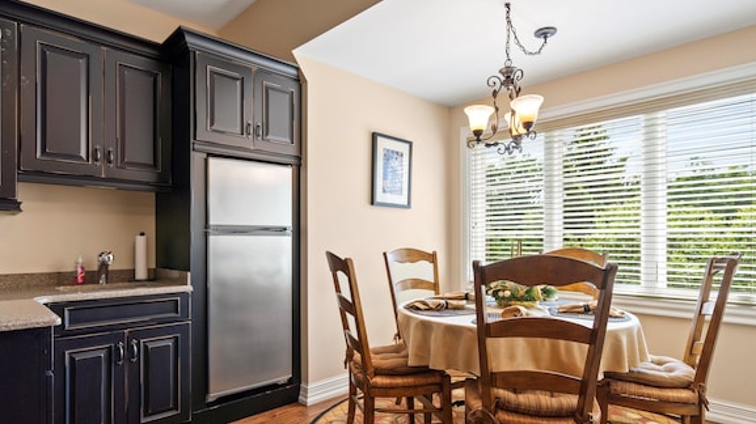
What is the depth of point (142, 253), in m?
2.970
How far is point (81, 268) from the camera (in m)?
2.777
